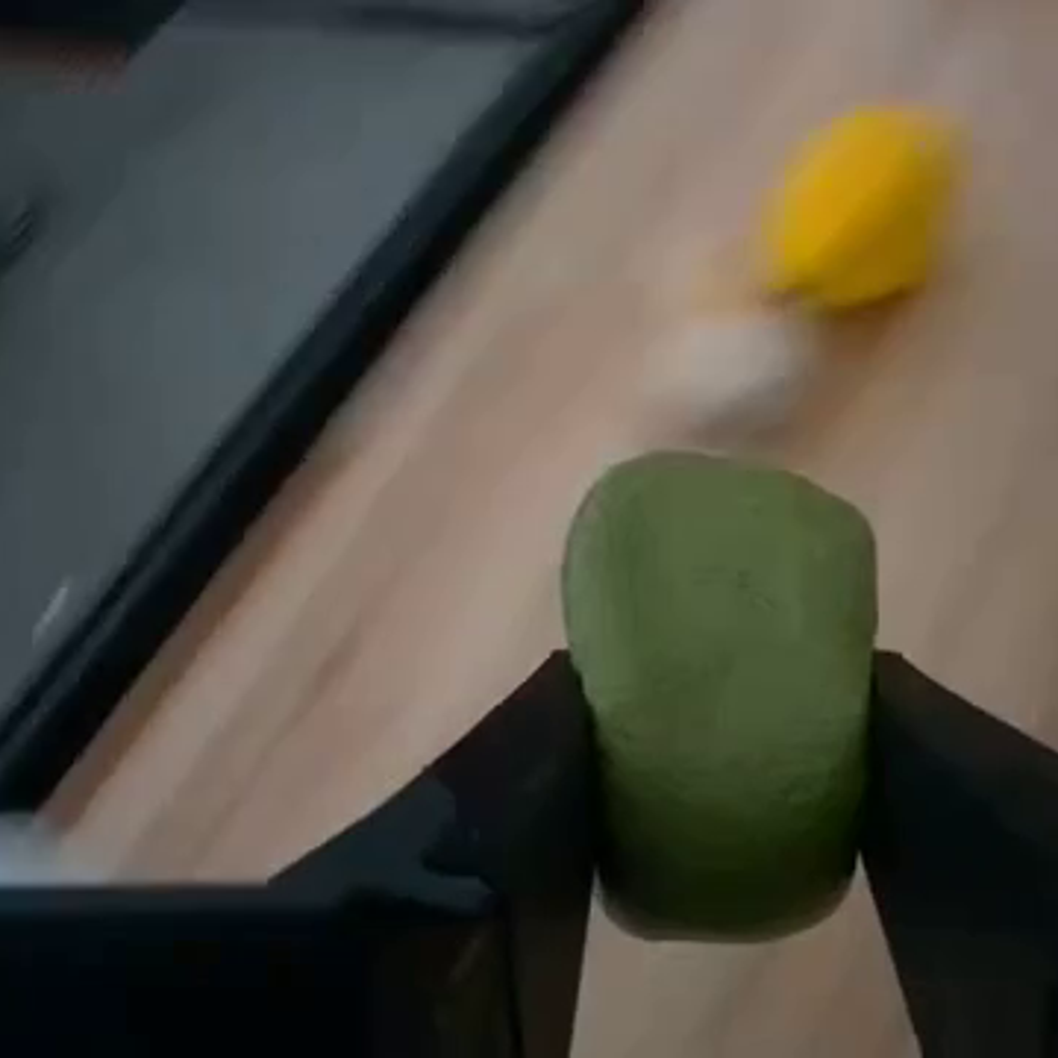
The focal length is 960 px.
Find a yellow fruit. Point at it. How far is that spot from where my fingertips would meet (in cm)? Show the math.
Where the fingertips would meet: pixel (738, 704), depth ≈ 11.0 cm
Yellow fruit: pixel (868, 186), depth ≈ 25.3 cm
Ahead = object depth - fingertip depth = 25.3 - 11.0 = 14.3 cm
Right of the fingertips ≈ 4.8 cm
Down from the fingertips ≈ -11.3 cm
Straight-line distance = sqrt(ahead^2 + right^2 + down^2) = sqrt(14.3^2 + 4.8^2 + (-11.3)^2) = 18.8 cm
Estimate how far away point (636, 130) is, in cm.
36.5
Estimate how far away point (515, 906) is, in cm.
6.4
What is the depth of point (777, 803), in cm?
8.8
